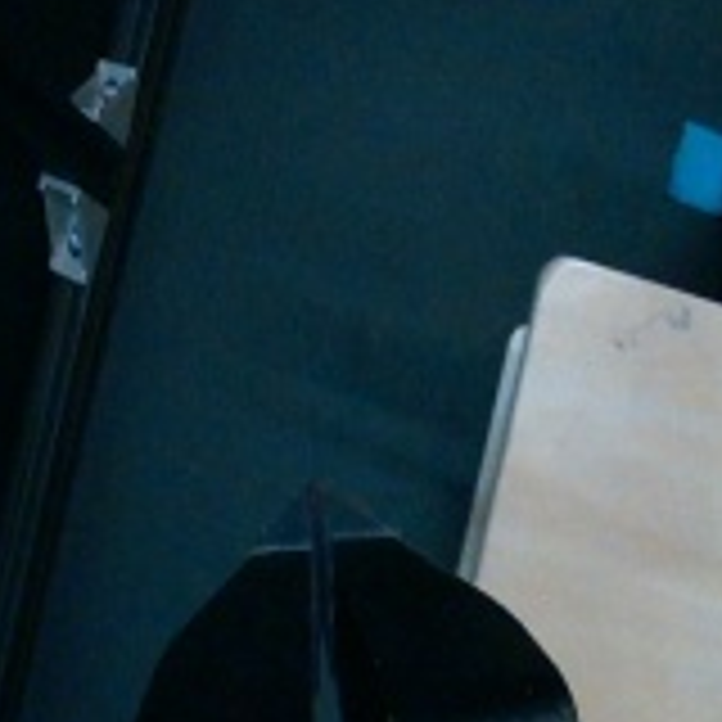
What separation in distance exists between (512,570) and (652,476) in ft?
0.134

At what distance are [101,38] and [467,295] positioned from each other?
0.181 metres

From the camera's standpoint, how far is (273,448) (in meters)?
0.314

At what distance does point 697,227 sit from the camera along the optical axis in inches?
11.67

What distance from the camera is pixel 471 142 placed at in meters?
0.310

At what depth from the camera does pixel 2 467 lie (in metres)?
0.310

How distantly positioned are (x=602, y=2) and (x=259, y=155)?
152 mm

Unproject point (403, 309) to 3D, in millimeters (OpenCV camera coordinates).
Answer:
(18, -16, 310)

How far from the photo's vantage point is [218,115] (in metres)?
0.325

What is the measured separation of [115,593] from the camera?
1.048ft

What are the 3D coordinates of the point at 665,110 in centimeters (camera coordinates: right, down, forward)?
(12.3, -7.6, 30.1)

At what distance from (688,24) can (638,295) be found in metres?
0.154

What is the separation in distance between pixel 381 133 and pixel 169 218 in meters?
0.101

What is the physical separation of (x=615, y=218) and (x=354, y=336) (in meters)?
0.113

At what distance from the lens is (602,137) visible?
0.304m

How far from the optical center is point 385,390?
1.013 ft

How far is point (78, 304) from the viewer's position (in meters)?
0.312

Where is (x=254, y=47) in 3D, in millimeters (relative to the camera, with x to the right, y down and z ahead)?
(-49, -107, 325)
